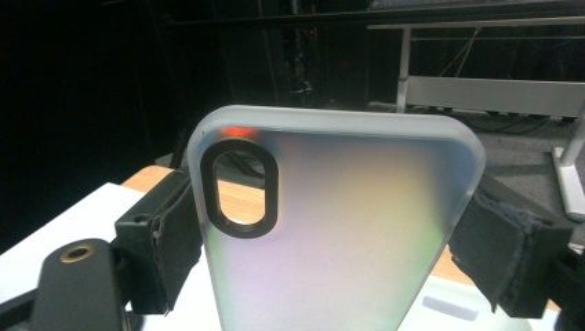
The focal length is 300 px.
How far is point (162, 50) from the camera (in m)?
1.31
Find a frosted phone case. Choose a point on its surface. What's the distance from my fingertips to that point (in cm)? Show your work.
Where the fingertips would meet: at (315, 182), depth: about 11.2 cm
Frosted phone case: at (378, 173), depth: about 6.9 cm
Forward = object depth - fingertip depth = 6.9 - 11.2 = -4.3 cm
Right of the fingertips: about 1.1 cm
Down from the fingertips: about -0.5 cm
Straight-line distance = sqrt(forward^2 + right^2 + down^2) = sqrt((-4.3)^2 + 1.1^2 + (-0.5)^2) = 4.5 cm
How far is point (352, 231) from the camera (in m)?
0.08
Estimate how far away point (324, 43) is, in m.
1.88
